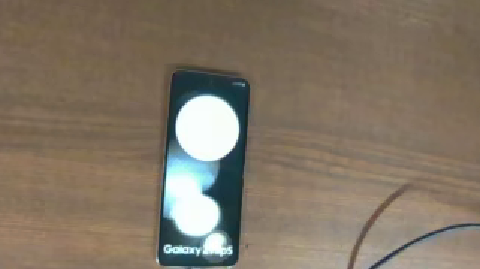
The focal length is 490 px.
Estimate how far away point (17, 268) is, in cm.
36.9
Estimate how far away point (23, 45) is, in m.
0.383
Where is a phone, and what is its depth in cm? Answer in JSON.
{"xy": [208, 108], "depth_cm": 42.0}
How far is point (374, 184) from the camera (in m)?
0.473
